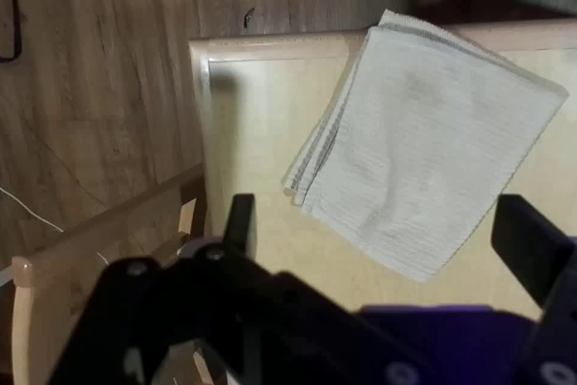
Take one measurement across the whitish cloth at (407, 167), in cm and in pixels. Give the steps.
Real size ~ 22.5 cm
Edge pixels: (360, 248), (478, 46)
Size in pixels = sqrt((478 - 360)**2 + (248 - 46)**2) = 234 px
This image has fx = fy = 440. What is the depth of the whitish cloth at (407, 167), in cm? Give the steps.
Depth = focal length * real size / size in pixels = 440 * 22.5 / 234 = 42.3 cm
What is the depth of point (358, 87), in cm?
42.6
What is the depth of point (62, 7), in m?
1.442
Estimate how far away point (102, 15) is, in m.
1.414
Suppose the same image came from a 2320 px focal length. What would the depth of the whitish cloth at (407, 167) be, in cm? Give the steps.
Depth = focal length * real size / size in pixels = 2320 * 22.5 / 234 = 223.1 cm
